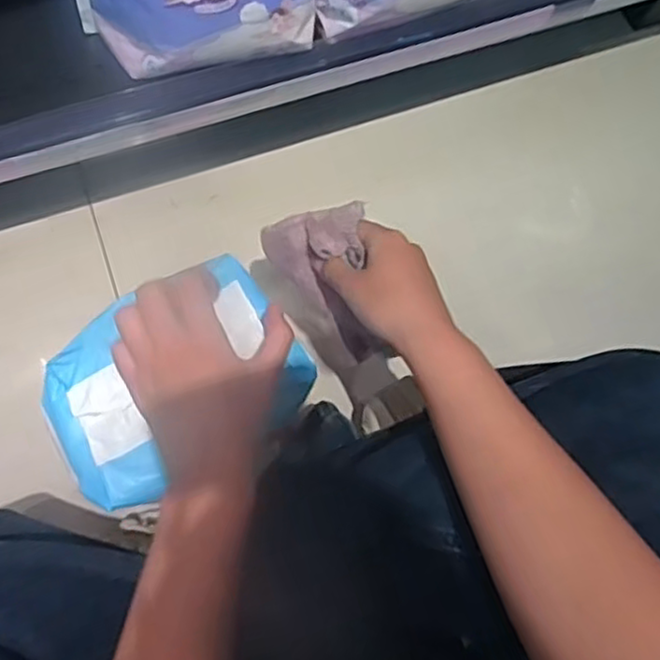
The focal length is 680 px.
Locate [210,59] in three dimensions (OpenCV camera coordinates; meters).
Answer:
(-0.095, -0.214, 0.512)

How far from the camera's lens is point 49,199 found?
69.4cm

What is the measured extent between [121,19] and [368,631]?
1.447 feet

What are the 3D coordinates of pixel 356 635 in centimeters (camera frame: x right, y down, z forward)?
(1.2, 16.7, 40.2)

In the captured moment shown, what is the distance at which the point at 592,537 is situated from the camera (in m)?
0.353

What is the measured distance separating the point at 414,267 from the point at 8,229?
45.9 centimetres

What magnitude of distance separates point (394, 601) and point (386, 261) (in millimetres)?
206

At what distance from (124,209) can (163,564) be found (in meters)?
0.415

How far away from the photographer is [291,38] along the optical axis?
526mm

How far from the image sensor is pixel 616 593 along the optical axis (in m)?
0.340

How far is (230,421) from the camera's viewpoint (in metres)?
0.404

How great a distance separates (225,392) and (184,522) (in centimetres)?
7.5

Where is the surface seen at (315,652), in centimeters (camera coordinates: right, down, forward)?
(-1.1, 17.4, 39.5)

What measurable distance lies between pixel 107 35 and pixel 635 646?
1.700ft

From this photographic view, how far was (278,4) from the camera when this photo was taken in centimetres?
48.6

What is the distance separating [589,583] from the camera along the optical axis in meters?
0.342

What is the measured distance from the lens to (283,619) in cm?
40.3

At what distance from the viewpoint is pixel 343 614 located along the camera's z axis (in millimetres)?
407
